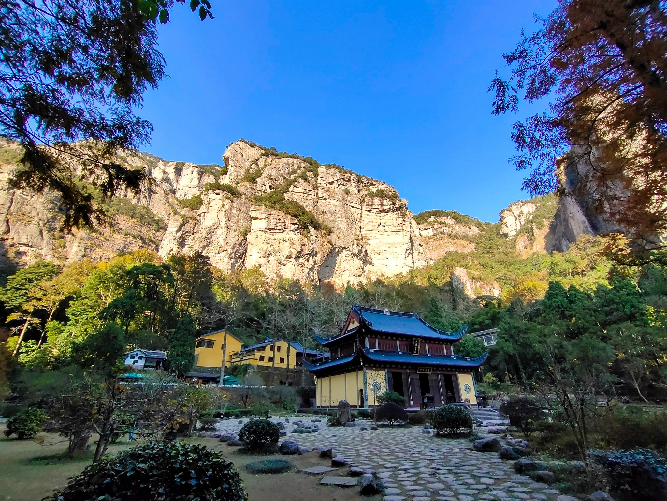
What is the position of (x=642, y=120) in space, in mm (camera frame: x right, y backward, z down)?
(4270, -4320, -1798)

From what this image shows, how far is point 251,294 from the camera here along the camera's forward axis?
42.1 meters

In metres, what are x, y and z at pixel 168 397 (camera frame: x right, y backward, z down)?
(-5.32, -10.11, 4.73)

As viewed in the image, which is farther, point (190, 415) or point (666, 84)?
point (190, 415)

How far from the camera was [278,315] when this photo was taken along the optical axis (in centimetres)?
3559

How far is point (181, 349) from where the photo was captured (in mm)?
26047

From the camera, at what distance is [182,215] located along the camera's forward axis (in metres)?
55.0

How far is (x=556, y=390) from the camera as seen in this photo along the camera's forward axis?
5.55 meters

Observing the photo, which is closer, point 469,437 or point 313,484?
point 313,484

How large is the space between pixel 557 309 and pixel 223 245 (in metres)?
45.4

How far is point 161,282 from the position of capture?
32.9m

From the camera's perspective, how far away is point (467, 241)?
7575 centimetres

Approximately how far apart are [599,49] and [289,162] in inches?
2685

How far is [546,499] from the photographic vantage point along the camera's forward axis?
390 centimetres

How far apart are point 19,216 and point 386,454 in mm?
58081

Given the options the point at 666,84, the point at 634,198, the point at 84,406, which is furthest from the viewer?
the point at 84,406

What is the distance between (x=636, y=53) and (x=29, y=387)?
2691 cm

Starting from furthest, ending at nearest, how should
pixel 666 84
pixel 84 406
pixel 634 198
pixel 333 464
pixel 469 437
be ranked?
pixel 469 437 > pixel 84 406 > pixel 333 464 > pixel 634 198 > pixel 666 84

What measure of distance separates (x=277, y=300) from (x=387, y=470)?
3120 cm

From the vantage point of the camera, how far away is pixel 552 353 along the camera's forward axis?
827 inches

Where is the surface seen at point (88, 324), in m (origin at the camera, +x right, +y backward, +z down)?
(-20.67, -26.39, 6.25)

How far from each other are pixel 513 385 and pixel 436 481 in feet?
84.1

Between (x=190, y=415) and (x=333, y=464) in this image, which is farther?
(x=190, y=415)
